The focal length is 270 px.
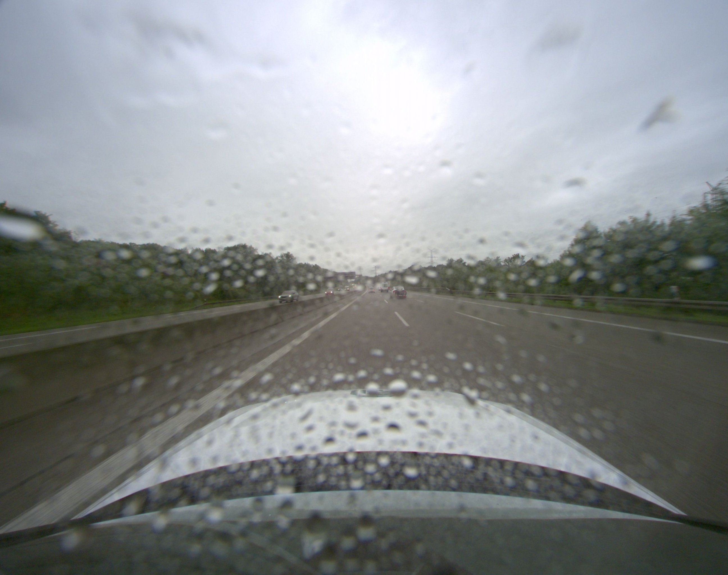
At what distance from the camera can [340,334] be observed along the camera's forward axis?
893cm

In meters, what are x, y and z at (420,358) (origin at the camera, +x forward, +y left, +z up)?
(5.70, -1.07, -1.51)

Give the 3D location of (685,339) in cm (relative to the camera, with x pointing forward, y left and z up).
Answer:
(708, -821, -137)

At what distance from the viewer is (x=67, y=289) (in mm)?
24294

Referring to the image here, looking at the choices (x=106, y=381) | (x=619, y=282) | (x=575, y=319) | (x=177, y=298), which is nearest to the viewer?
(x=106, y=381)

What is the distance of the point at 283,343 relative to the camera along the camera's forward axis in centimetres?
749

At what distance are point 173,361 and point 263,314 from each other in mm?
5416

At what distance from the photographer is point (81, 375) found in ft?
13.7

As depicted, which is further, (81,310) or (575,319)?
(81,310)

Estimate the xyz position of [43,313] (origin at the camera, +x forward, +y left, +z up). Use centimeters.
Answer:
(2200, 2628, -220)

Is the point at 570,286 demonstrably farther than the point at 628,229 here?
Yes

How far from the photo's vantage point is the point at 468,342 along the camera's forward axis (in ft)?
24.1

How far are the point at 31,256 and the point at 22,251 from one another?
3.50ft

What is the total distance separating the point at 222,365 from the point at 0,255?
34794 mm

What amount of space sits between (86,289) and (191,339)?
2874 centimetres

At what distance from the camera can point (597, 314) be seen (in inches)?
507

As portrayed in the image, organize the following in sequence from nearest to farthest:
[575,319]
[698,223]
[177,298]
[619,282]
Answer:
[575,319] → [698,223] → [619,282] → [177,298]

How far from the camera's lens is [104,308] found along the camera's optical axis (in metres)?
26.8

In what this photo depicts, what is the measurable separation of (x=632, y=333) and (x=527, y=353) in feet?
15.5

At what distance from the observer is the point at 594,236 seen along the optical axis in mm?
22072

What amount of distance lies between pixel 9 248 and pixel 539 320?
43.5 m

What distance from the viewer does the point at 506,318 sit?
12044 mm

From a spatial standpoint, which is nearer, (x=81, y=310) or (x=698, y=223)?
(x=698, y=223)
